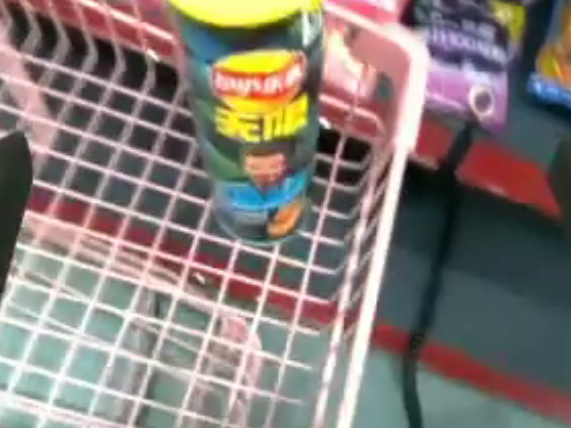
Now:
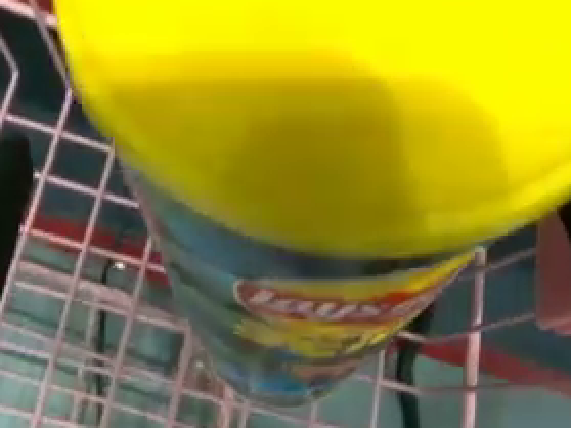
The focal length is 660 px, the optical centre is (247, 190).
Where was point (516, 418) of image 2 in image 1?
out of view
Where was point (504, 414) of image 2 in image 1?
out of view
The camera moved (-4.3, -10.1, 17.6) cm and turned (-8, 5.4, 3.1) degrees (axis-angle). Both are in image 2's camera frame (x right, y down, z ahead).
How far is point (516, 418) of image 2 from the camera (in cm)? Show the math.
Match in image 1: out of view, so can't triangulate
Depth ≈ 90.7 cm
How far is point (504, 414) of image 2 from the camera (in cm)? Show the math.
Match in image 1: out of view, so can't triangulate
Depth ≈ 90.6 cm
